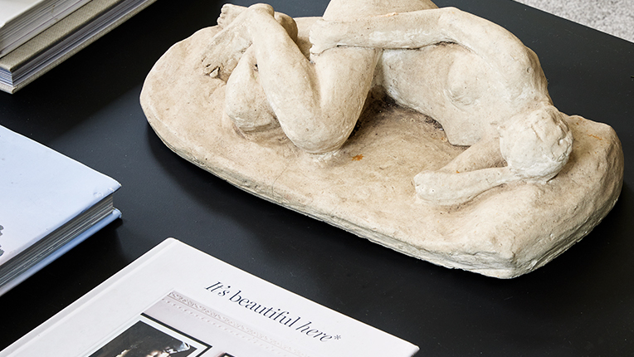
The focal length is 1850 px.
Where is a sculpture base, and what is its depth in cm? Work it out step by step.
Location: (387, 174)
Opposite edges: (145, 112), (594, 224)
Size in the image = sqrt((594 - 145)**2 + (224 - 112)**2) = 463 px
True size ~ 36.7 cm
Depth = focal length * true size / size in the image = 1850 * 36.7 / 463 = 146.6 cm
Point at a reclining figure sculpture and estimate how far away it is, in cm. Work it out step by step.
Location: (384, 112)
Opposite edges: (162, 59), (618, 189)
Size in the image = sqrt((618 - 162)**2 + (189 - 59)**2) = 474 px
True size ~ 37.7 cm
Depth = focal length * true size / size in the image = 1850 * 37.7 / 474 = 147.1 cm
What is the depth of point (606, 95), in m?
1.606
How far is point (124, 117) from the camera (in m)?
1.589
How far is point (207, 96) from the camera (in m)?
1.550
